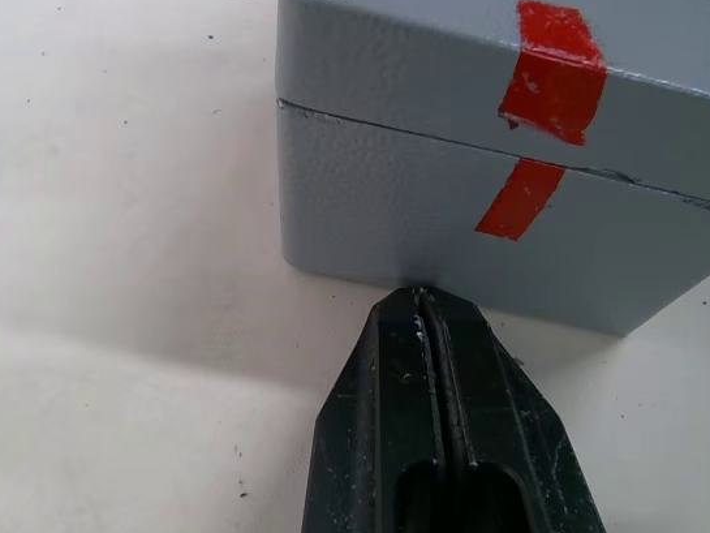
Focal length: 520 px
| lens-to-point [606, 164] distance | 2.6 in |
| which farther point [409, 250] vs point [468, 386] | point [409, 250] |
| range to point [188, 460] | 3.3 in |
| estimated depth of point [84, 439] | 3.3 in |
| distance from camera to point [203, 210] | 4.2 in |
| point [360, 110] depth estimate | 2.6 in |
